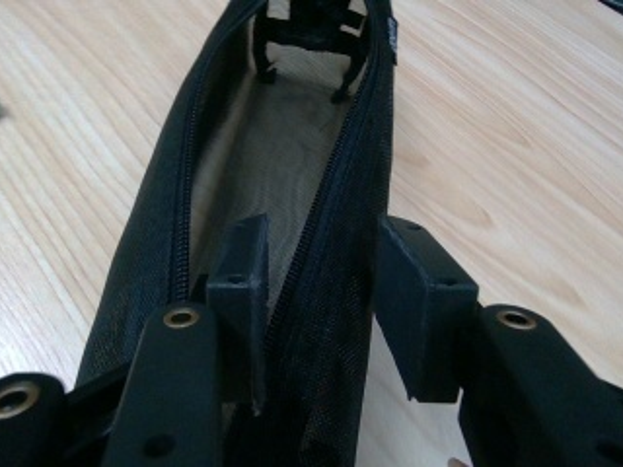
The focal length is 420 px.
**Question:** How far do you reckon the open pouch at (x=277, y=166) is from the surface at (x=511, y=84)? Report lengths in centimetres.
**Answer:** 16.5 cm

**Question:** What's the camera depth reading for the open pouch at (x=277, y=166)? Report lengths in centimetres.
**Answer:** 20.2 cm

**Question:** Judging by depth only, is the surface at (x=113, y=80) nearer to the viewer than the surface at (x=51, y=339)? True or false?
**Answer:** false

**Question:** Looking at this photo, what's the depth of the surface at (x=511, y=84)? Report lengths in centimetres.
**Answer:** 26.8 cm

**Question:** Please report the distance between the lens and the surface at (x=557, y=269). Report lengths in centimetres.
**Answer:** 20.1 cm

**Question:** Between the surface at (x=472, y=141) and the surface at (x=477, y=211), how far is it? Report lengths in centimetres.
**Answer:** 4.7 cm

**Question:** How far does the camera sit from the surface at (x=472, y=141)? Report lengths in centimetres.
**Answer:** 23.5 cm

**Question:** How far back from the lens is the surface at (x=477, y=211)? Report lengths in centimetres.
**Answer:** 21.0 cm

